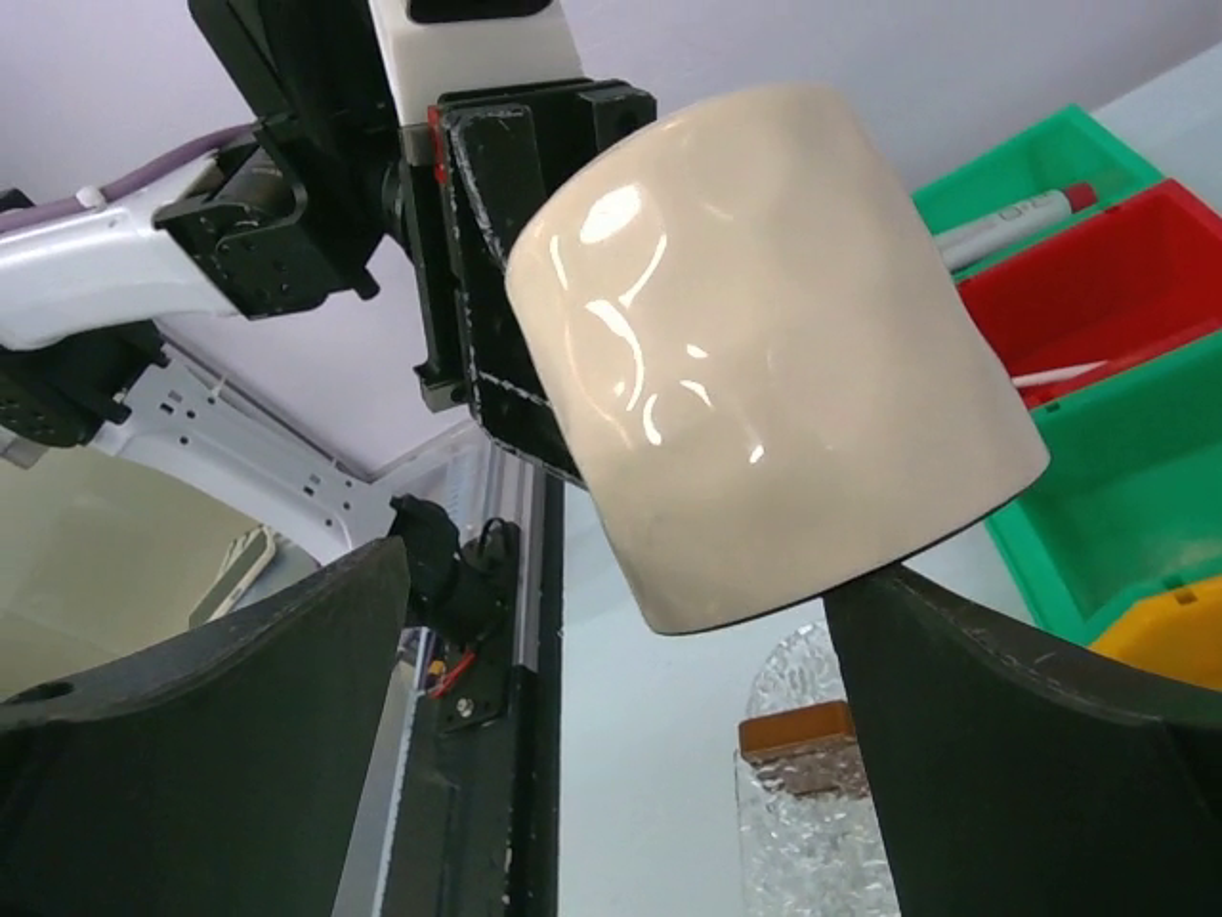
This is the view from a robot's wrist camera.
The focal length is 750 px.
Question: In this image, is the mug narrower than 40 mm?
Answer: No

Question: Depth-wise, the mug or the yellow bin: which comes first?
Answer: mug

